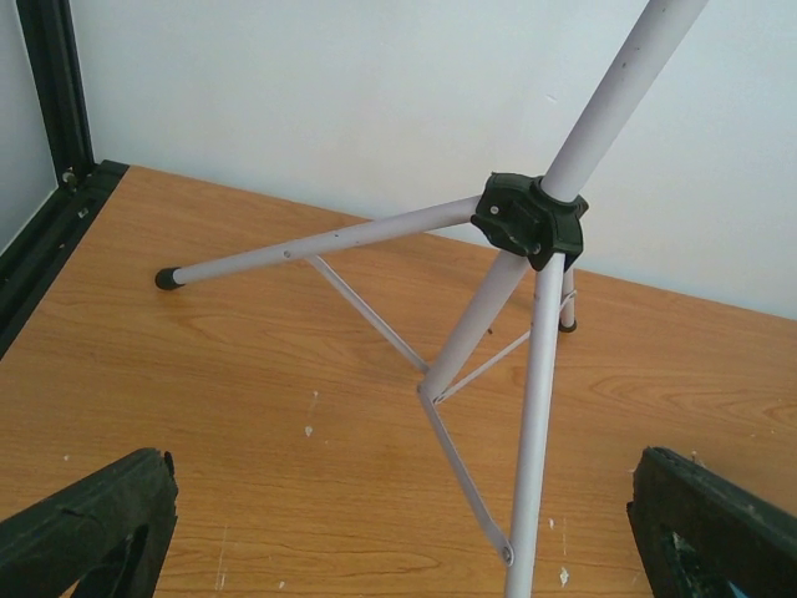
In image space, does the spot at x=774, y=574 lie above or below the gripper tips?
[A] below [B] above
A
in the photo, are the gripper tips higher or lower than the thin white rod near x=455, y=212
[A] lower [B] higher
A
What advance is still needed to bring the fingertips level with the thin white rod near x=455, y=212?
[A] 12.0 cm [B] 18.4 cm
B
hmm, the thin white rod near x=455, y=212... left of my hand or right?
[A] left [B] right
B
